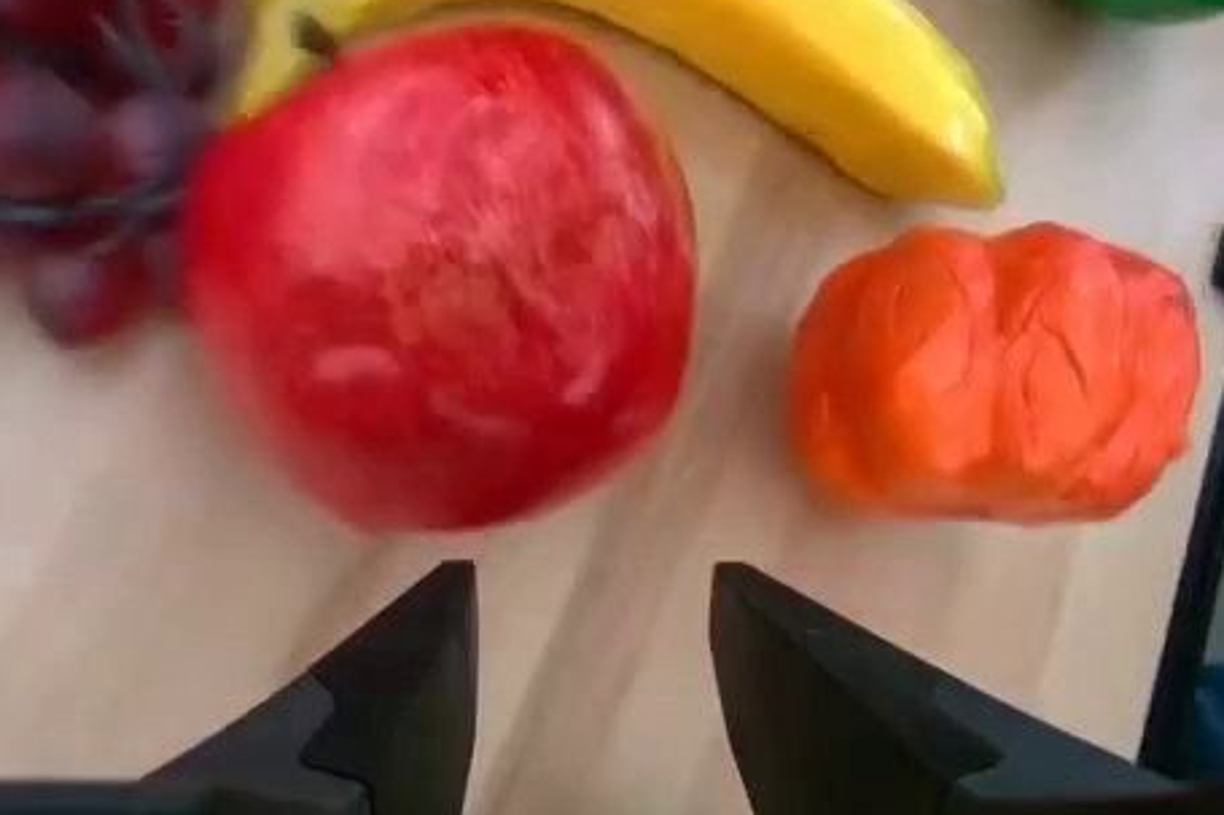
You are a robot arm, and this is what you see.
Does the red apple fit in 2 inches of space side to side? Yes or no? No
